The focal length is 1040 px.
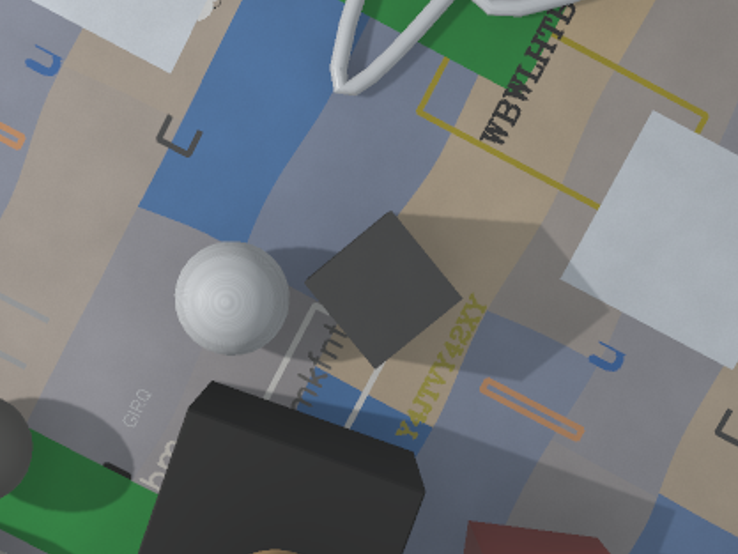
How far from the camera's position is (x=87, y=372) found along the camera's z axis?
0.381 m

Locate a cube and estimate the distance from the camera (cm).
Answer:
[383,289], 34.5 cm

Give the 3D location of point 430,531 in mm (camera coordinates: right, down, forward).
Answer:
(23, 96, 387)

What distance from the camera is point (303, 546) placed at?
324mm

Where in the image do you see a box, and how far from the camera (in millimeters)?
(220,519), 323 millimeters

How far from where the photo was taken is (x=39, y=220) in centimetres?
37.8

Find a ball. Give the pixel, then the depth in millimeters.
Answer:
(232,298), 341 millimeters

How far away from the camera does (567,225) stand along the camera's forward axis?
38.3cm

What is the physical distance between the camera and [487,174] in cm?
38.1

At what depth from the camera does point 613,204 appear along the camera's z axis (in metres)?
0.383

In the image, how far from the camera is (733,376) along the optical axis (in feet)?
1.269

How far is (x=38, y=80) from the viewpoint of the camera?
0.376m
